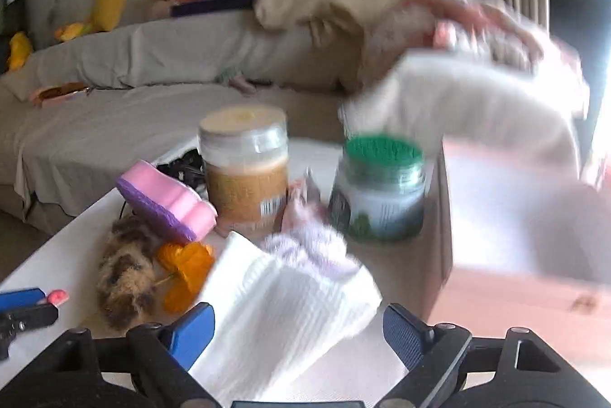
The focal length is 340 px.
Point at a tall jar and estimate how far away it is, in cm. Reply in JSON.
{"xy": [244, 142], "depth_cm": 25.1}
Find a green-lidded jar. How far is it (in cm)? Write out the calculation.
Location: (377, 195)
Edge pixels: (333, 186), (424, 188)
Size in pixels = sqrt((424 - 333)^2 + (188 - 186)^2) = 91 px
Actual size: about 7.4 cm
Depth = focal length * actual size / size in pixels = 340 * 7.4 / 91 = 27.6 cm
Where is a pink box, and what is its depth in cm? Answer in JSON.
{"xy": [525, 246], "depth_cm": 28.4}
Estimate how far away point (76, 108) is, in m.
1.008
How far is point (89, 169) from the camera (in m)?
0.673
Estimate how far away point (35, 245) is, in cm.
103.3
